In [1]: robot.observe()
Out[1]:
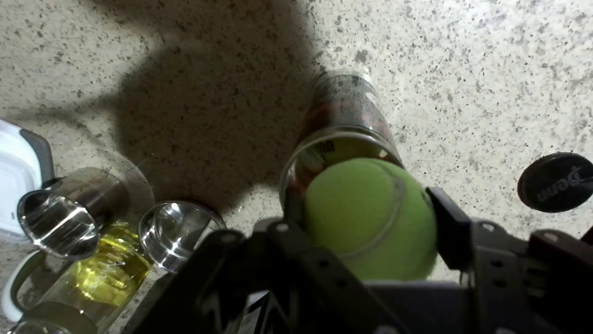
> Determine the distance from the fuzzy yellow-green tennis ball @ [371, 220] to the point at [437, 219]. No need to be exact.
3 cm
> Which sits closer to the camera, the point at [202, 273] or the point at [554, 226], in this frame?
the point at [202, 273]
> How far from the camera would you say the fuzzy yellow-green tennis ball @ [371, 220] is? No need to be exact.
14 cm
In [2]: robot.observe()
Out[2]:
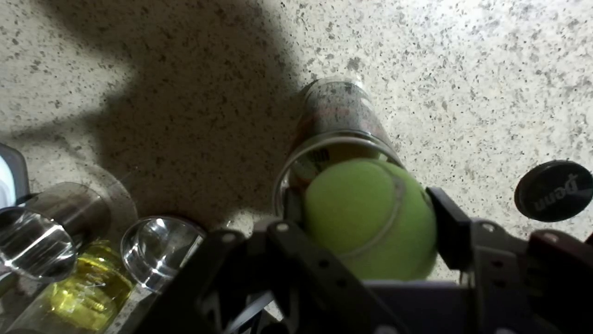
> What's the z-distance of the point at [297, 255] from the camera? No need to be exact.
10 cm
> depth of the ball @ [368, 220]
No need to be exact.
15 cm
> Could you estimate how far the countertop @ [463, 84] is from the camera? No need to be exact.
35 cm
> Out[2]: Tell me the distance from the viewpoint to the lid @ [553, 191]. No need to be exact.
38 cm
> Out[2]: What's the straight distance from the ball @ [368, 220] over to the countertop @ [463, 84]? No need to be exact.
27 cm
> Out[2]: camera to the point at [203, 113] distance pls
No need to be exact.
39 cm
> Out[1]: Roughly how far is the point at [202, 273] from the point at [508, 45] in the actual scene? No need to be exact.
38 cm
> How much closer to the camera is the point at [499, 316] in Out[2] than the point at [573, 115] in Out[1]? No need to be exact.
29 cm
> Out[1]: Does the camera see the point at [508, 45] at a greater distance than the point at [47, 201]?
no
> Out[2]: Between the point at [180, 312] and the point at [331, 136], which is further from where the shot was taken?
the point at [331, 136]
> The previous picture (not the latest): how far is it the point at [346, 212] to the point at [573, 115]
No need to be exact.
36 cm
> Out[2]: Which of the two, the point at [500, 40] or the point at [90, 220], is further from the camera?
the point at [90, 220]
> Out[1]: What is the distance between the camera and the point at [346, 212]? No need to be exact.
15 cm
